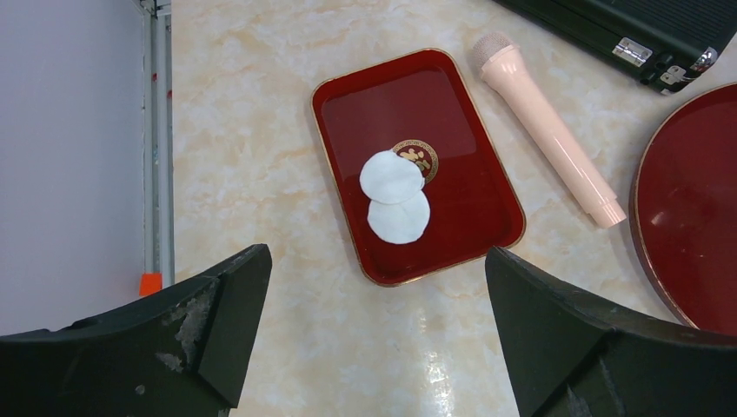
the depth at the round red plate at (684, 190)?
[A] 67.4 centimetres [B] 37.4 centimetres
[B]
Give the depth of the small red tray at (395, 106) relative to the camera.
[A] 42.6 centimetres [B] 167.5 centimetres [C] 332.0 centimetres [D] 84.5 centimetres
[A]
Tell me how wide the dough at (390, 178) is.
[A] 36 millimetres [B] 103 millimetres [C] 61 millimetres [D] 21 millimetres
[C]
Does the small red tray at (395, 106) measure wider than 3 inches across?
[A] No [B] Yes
[B]
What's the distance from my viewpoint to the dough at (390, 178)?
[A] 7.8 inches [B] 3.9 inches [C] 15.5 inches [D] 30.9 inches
[C]
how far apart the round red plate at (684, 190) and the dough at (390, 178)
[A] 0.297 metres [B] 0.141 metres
[A]
